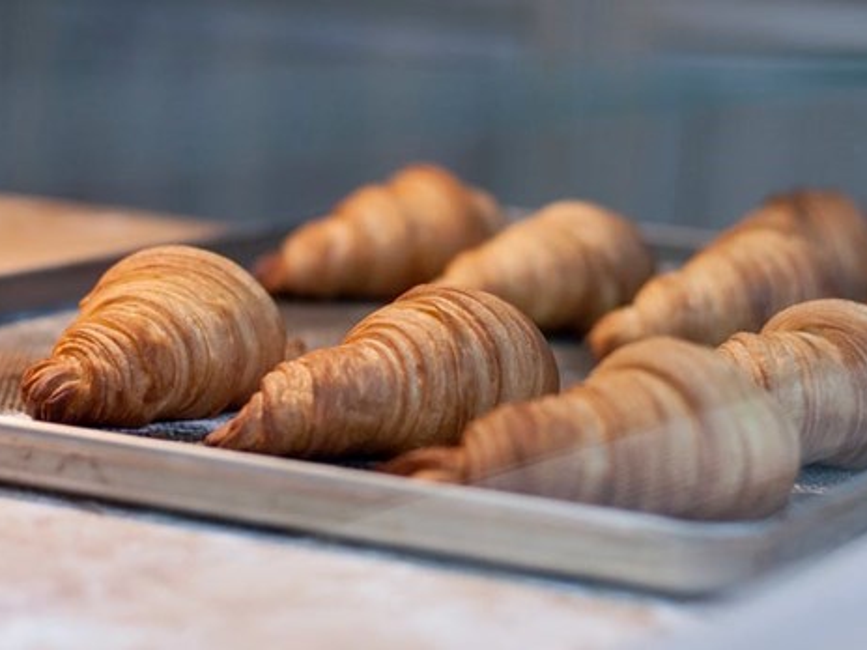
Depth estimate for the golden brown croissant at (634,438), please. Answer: Around 91.3 cm.
